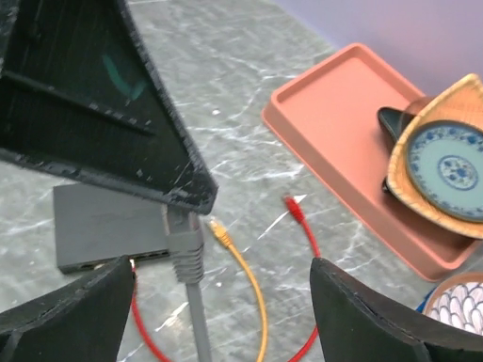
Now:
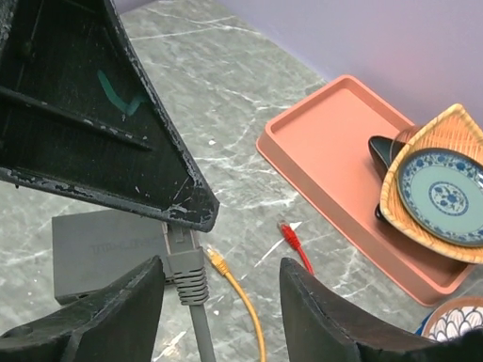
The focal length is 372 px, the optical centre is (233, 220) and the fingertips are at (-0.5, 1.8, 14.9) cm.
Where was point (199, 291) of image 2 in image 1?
[195, 271]
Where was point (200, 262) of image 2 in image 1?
[198, 243]
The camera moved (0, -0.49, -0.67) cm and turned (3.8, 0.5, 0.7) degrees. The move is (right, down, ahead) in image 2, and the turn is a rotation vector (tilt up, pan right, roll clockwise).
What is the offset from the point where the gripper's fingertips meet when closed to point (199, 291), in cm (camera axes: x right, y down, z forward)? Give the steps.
In image 1: (195, 271)
Lens distortion: small
Corrected for the turn = (195, 271) rotated by (-3.8, -0.5, -0.7) degrees = (192, 297)
Parallax in x = 192 − 199 = -7 px, too small to triangulate
Estimated depth ≈ 14.8 cm
Right of the camera = (x − centre x) × depth / focal length = (199 − 233) × 14.8 / 372 = -1.4 cm
Down from the camera = (y − centre y) × depth / focal length = (291 − 220) × 14.8 / 372 = 2.8 cm
From the fingertips = (right, down, depth) − fingertips = (-1.4, 2.8, 14.8) − (-0.5, 1.8, 14.9) = (-0.9, 1.0, -0.1) cm
Between the fingers? yes
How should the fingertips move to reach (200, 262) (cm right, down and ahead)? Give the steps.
In image 1: (198, 243)
Lens distortion: small
Corrected for the turn = (198, 243) rotated by (-3.8, -0.5, -0.7) degrees = (195, 268)
Parallax in y = 268 − 262 = 6 px, too small to triangulate
Estimated depth ≈ 14.6 cm
Right of the camera = (x − centre x) × depth / focal length = (200 − 233) × 14.6 / 372 = -1.3 cm
Down from the camera = (y − centre y) × depth / focal length = (262 − 220) × 14.6 / 372 = 1.6 cm
From the fingertips = (right, down, depth) − fingertips = (-1.3, 1.6, 14.6) − (-0.5, 1.8, 14.9) = (-0.8, -0.2, -0.3) cm
Between the fingers? yes
